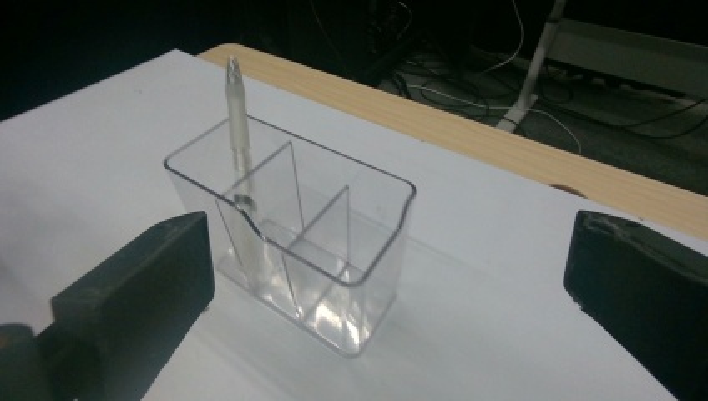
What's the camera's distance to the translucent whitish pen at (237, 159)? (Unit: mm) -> 231 mm.
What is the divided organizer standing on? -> It stands on a plain white sheet or surface covering most of a light wooden table.
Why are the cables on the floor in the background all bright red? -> They aren't red; the cables visible on the floor are white and dark.
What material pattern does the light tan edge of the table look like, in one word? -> Wood
